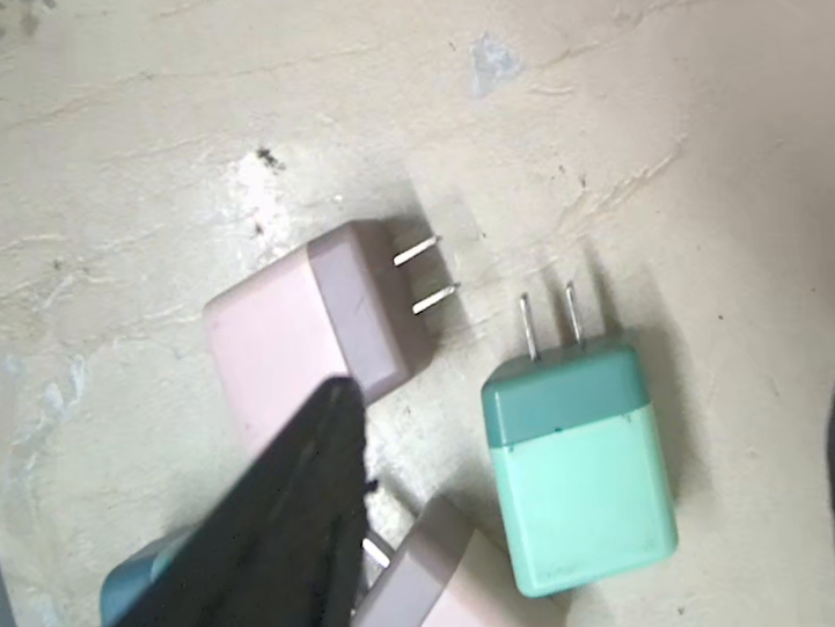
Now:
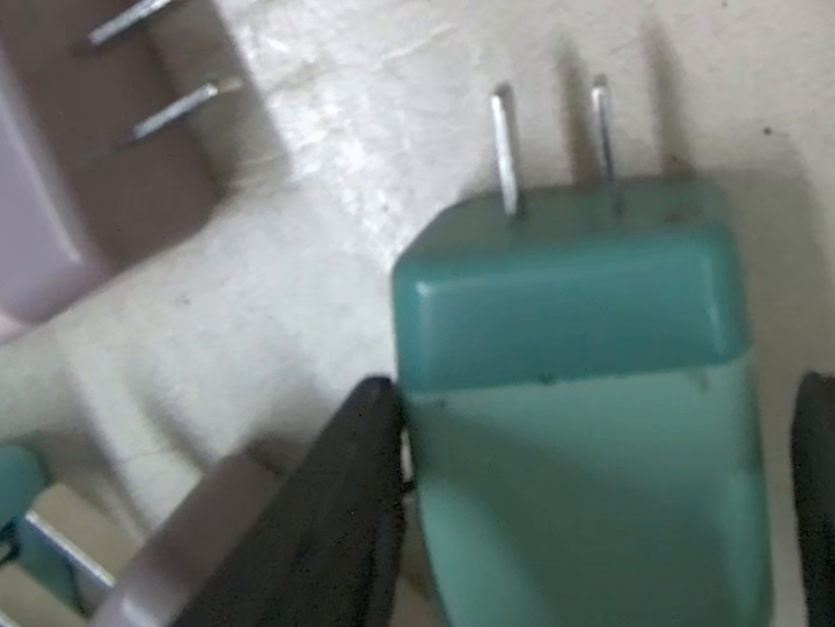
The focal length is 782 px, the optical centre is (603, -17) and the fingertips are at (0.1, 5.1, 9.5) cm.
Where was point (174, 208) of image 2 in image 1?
[421, 352]
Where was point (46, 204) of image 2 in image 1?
[384, 344]
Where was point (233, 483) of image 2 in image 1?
[440, 510]
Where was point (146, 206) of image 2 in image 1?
[415, 349]
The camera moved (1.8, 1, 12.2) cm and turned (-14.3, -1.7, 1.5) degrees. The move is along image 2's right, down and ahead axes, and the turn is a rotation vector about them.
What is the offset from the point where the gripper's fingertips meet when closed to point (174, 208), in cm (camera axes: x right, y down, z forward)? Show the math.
Match in image 1: (421, 352)
Lens distortion: small
Corrected for the turn = (421, 352) rotated by (14.3, 1.7, -1.5) degrees = (465, 137)
Parallax in x = 465 - 174 = 291 px
Pixels from centre = 465 - 603 = -138 px
Depth = (focal length * move right - pixels from centre * move ahead) / parallax = (782 * 1.8 - (-138) * 12.2) / 291 = (1407.6 - (-1683.6)) / 291 = 3091.2 / 291 = 10.6 cm
Right of the camera: about -5.8 cm
Down from the camera: about 2.8 cm
Offset = (right, down, depth) - fingertips = (-5.8, 2.8, 10.6) - (0.1, 5.1, 9.5) = (-5.9, -2.3, 1.1) cm
If I closed now, would that point be between the fingertips? no
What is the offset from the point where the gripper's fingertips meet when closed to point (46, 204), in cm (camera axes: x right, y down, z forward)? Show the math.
Match in image 1: (384, 344)
Lens distortion: small
Corrected for the turn = (384, 344) rotated by (14.3, 1.7, -1.5) degrees = (431, 131)
Parallax in x = 431 - 46 = 385 px
Pixels from centre = 431 - 603 = -172 px
Depth = (focal length * move right - pixels from centre * move ahead) / parallax = (782 * 1.8 - (-172) * 12.2) / 385 = (1407.6 - (-2098.4)) / 385 = 3506 / 385 = 9.1 cm
Right of the camera: about -6.5 cm
Down from the camera: about 2.4 cm
Offset = (right, down, depth) - fingertips = (-6.5, 2.4, 9.1) - (0.1, 5.1, 9.5) = (-6.6, -2.7, -0.4) cm
If I closed now, would that point be between the fingertips? no
